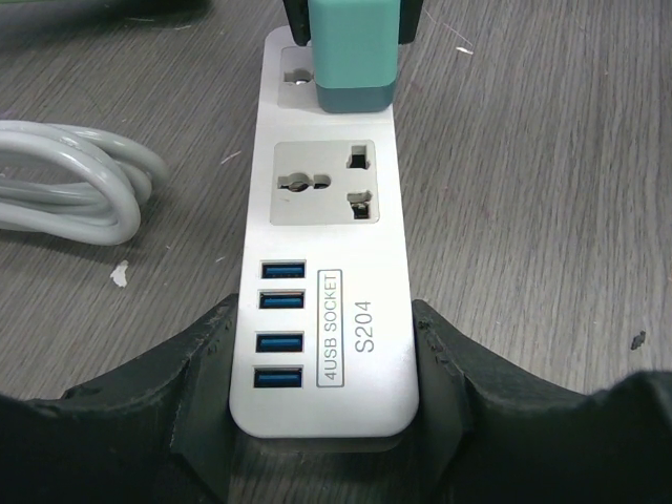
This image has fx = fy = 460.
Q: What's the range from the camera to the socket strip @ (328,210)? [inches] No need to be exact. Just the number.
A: 5
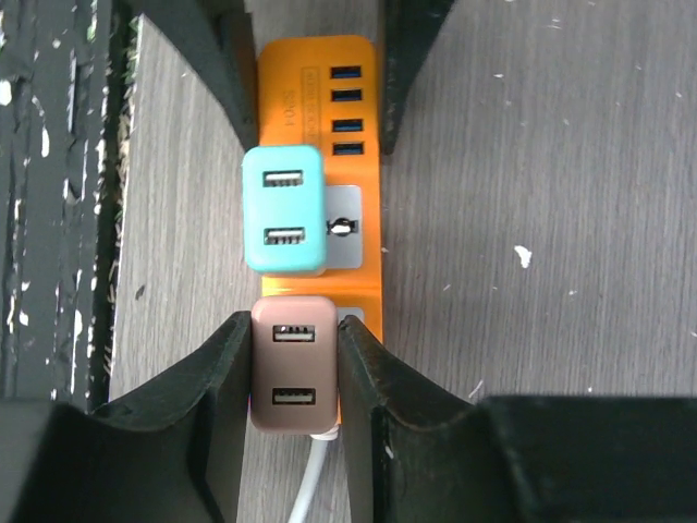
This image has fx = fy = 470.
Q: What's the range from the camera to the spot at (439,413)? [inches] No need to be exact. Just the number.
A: 3
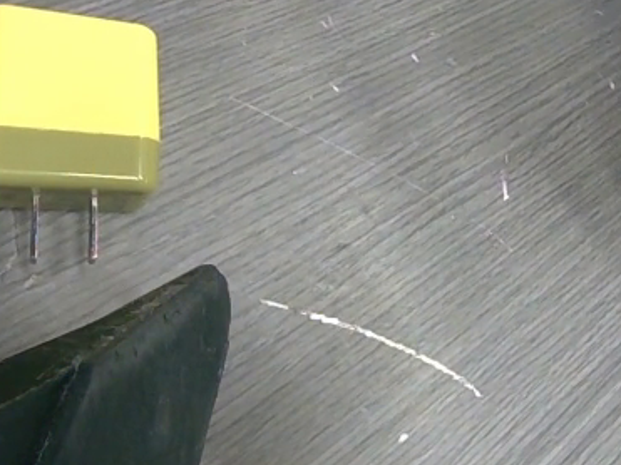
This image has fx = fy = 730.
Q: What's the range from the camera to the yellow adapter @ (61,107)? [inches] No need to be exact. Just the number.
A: 7
